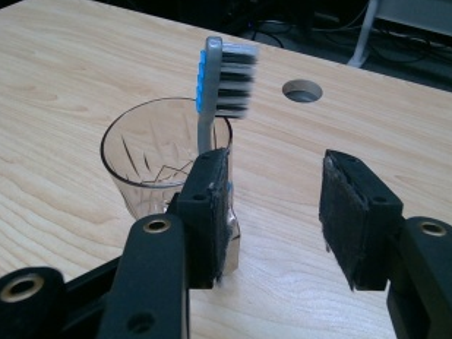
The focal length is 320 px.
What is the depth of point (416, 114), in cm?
36.5
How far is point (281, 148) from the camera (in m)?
0.325
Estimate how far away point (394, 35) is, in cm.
185.0
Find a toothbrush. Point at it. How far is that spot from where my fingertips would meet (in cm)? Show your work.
Where the fingertips would meet: pixel (274, 183), depth ≈ 11.2 cm
Toothbrush: pixel (227, 63), depth ≈ 9.7 cm
Forward = object depth - fingertip depth = 9.7 - 11.2 = -1.5 cm
Right of the fingertips ≈ -1.6 cm
Down from the fingertips ≈ -3.8 cm
Total distance = √(forward² + right² + down²) = √((-1.5)² + (-1.6)² + (-3.8)²) = 4.4 cm
